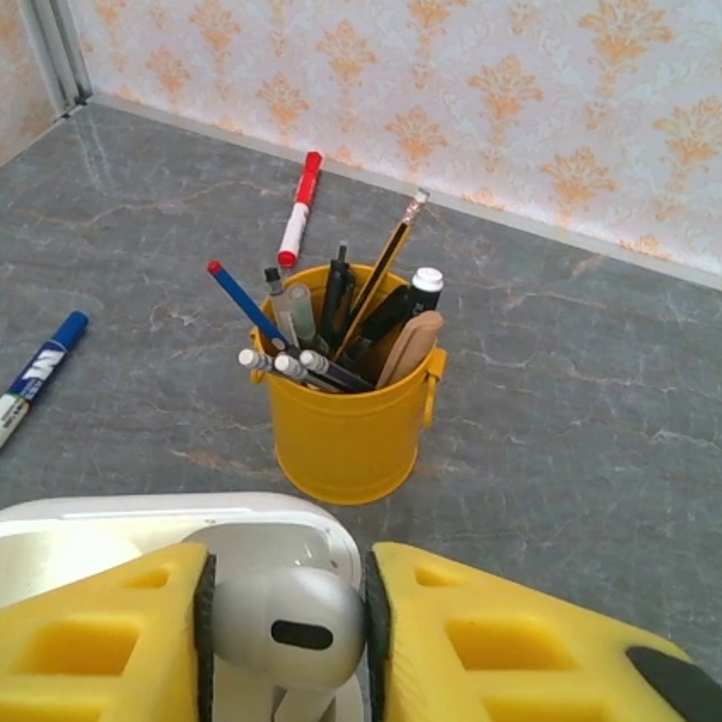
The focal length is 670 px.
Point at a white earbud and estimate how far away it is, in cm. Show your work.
Pixel: (282, 623)
Edges: (247, 575), (339, 688)
Span in pixels = √((339 - 247)² + (688 - 575)²) = 146 px
Actual span ≈ 2.0 cm
Distance = focal length · actual span / span in pixels = 670 · 2.0 / 146 = 9.2 cm
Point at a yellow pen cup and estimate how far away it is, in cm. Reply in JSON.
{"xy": [354, 407], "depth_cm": 32.8}
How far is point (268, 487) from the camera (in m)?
0.418
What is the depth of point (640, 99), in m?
0.483
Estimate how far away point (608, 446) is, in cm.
42.3
